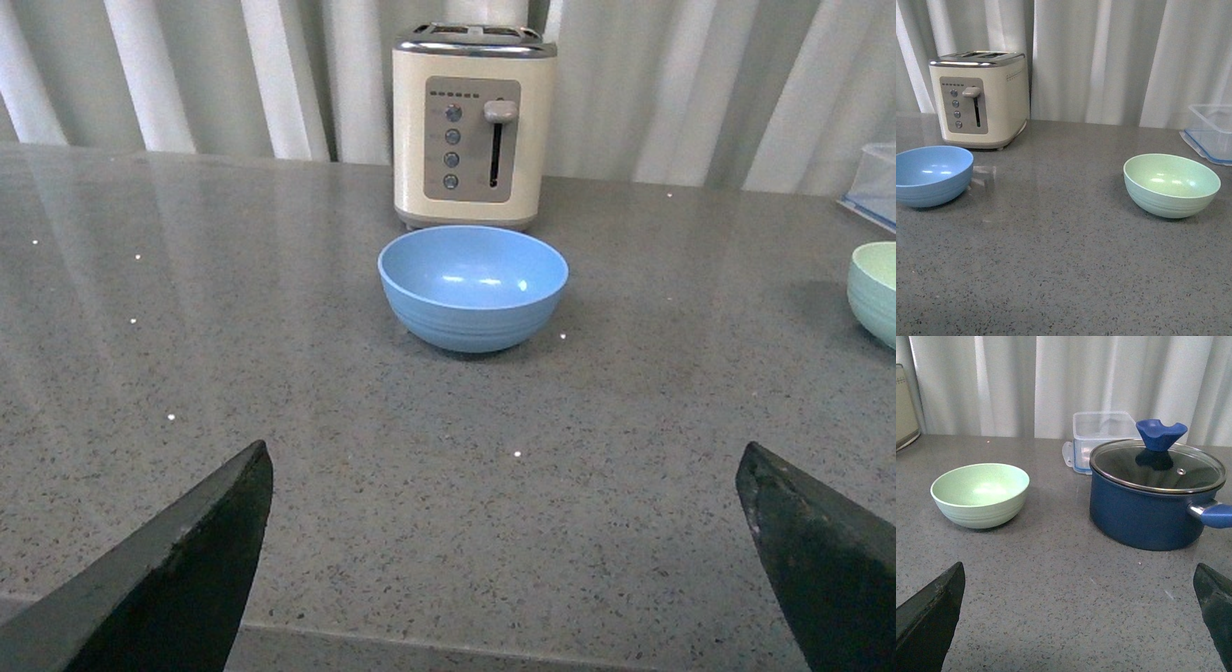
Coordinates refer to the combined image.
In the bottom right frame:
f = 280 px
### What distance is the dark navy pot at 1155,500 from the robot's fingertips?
234 mm from the fingertips.

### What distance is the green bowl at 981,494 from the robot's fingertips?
365 mm from the fingertips.

